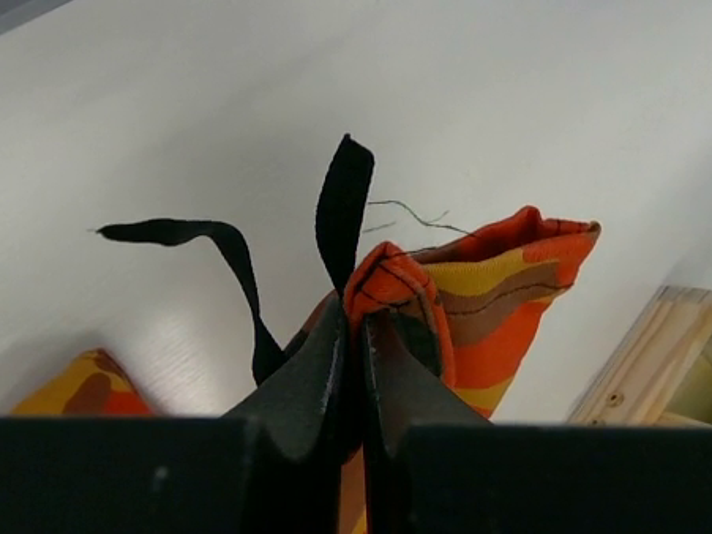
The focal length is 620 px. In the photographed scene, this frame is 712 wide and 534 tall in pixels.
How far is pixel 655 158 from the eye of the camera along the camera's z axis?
47.1 centimetres

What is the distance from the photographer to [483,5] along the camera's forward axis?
415 millimetres

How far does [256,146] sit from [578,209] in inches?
9.33

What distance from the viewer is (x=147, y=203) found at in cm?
34.3

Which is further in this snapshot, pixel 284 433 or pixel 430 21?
pixel 430 21

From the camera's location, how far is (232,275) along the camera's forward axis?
1.185ft

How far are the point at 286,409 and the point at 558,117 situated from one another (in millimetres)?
406

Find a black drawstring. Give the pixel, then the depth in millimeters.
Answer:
(228, 239), 359 millimeters

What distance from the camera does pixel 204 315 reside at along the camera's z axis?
1.168 ft

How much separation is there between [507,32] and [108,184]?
0.922 ft

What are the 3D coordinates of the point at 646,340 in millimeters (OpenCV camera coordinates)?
(211, 53, 449)

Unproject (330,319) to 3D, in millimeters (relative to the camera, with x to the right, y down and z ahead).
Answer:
(-5, 11, 130)

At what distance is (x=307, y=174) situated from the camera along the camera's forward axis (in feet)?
1.227

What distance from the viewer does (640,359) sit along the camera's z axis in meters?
0.439

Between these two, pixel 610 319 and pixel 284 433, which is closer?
pixel 284 433

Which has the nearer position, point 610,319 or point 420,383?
point 420,383

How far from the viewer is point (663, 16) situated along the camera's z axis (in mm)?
472

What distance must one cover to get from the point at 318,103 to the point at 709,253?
13.46 inches
